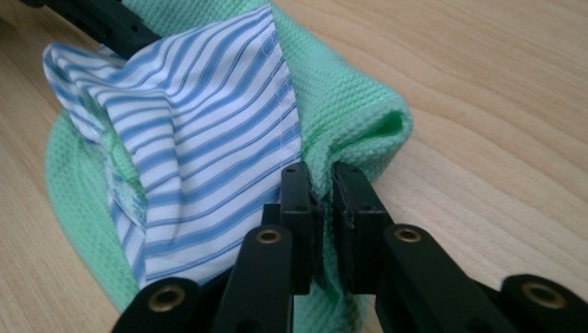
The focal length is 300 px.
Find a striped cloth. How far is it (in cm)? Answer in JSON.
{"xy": [194, 103], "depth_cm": 13.0}
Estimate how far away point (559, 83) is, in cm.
14.4
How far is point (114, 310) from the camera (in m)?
0.10
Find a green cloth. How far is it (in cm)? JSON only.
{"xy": [355, 121], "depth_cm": 9.8}
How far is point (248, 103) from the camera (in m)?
0.12
